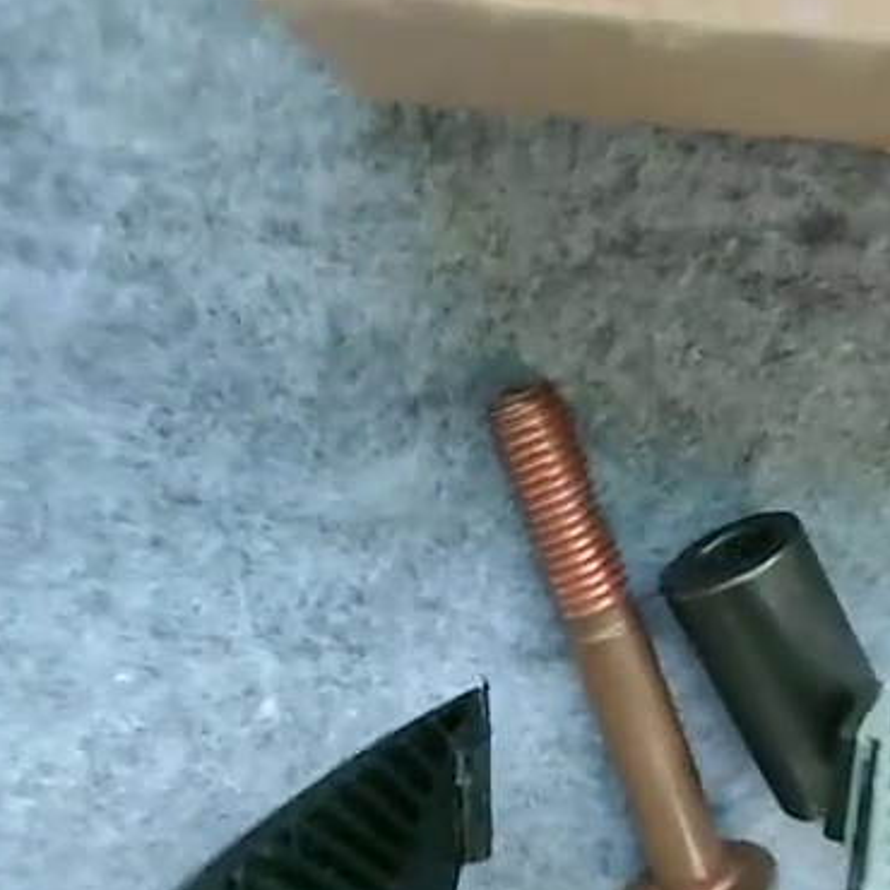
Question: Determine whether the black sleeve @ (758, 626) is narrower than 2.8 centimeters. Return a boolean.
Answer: True

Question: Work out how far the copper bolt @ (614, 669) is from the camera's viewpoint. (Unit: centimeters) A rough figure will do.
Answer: Approximately 12 centimeters

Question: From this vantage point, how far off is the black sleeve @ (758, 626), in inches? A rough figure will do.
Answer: Approximately 5 inches

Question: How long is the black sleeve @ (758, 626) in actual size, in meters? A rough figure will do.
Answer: Approximately 0.03 meters

